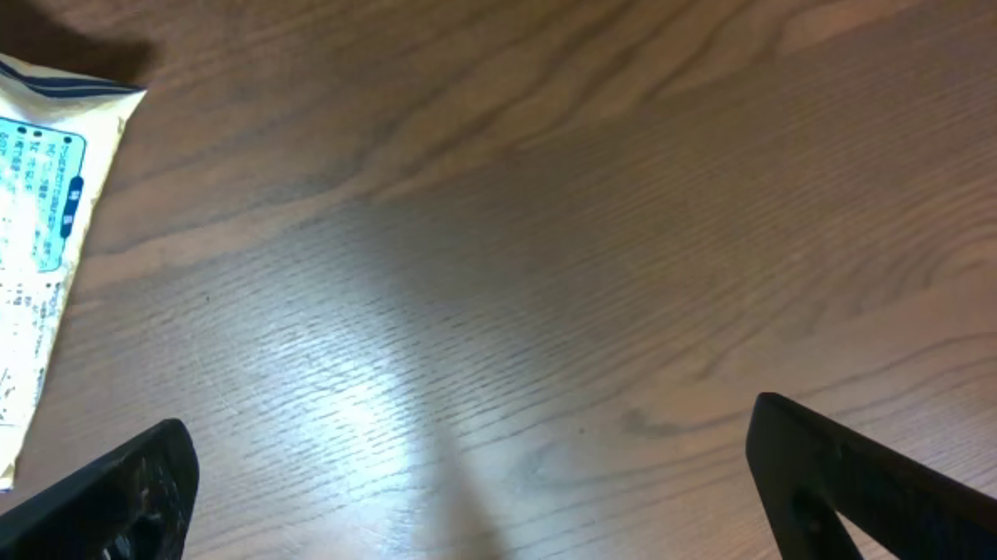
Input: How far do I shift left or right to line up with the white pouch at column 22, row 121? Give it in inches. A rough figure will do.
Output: 6 left
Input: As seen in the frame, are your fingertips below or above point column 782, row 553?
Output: above
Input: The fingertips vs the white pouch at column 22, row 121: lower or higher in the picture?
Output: lower
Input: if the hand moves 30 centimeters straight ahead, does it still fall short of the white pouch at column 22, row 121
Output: no
